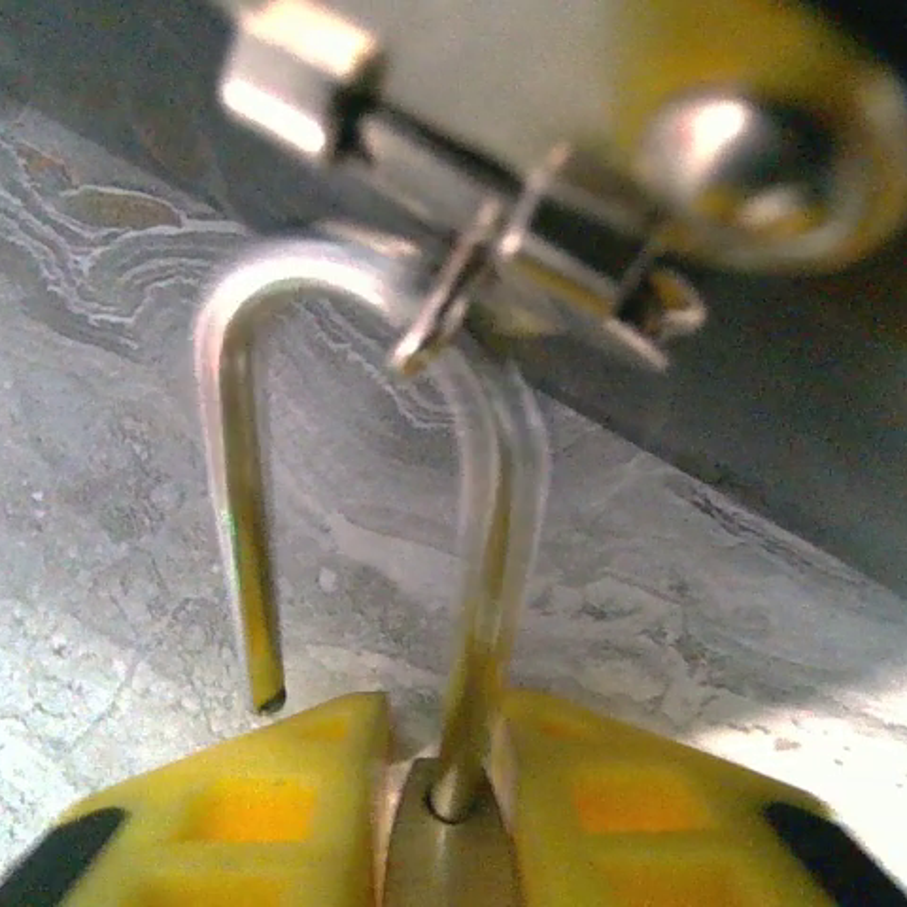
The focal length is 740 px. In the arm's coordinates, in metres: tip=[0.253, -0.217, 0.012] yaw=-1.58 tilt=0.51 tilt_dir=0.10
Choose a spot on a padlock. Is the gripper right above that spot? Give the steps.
Padlock: at (446, 860)
Going straight down, the gripper lands at: (439, 732)
Error right in the picture ≈ 0.001 m
Error up in the picture ≈ -0.014 m
Picture right, in the arm's axes = (cos(yaw), sin(yaw)) = (cos(-1.58), sin(-1.58)) = (-0.009, -1.000)
Picture up, in the arm's axes = (-sin(yaw), cos(yaw)) = (1.000, -0.009)
Move = error right · picture right + error up · picture up = 0.001 · (-0.009, -1.000) + (-0.014) · (1.000, -0.009) = (-0.014, -0.001) m
Goal = tip + move = (0.253, -0.217) + (-0.014, -0.001) = (0.239, -0.218) m
Distance to move = √((-0.014)² + (-0.001)²) = 0.014 m
Lined up (within 0.02 m)? 0.014 < 0.02, so yes
